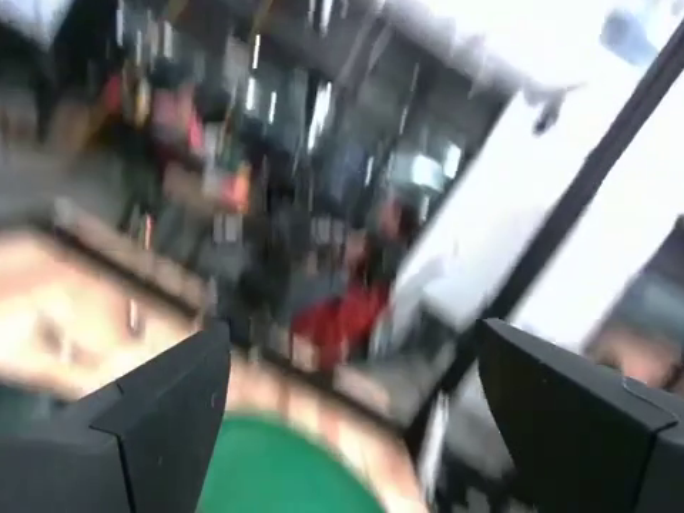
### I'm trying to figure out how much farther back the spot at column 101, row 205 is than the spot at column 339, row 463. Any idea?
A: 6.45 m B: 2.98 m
B: 2.98 m

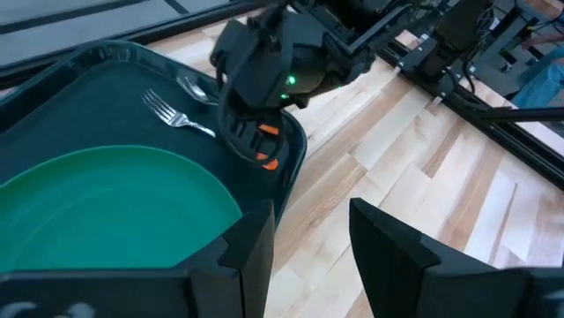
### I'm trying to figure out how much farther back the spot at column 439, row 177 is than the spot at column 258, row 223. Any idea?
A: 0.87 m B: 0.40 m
B: 0.40 m

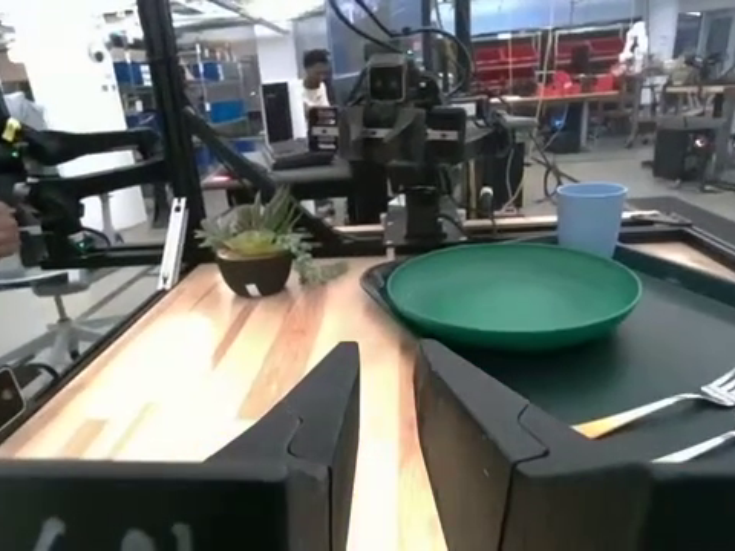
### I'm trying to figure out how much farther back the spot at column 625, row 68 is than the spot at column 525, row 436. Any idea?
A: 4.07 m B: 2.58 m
A: 4.07 m

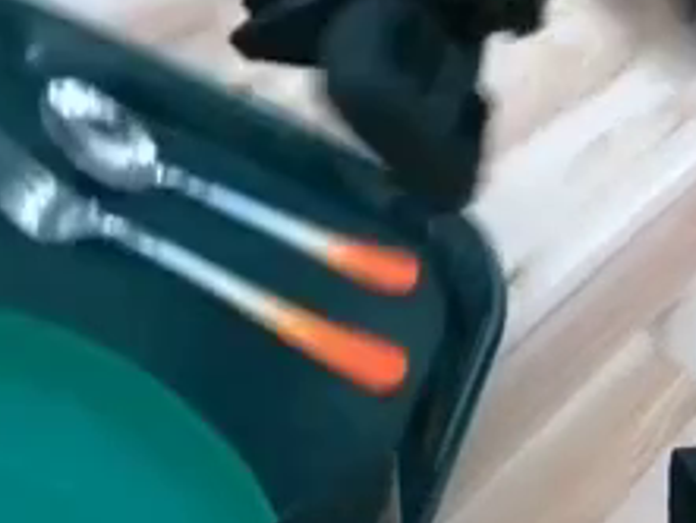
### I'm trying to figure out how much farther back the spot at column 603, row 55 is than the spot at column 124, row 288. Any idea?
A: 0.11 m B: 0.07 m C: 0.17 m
C: 0.17 m

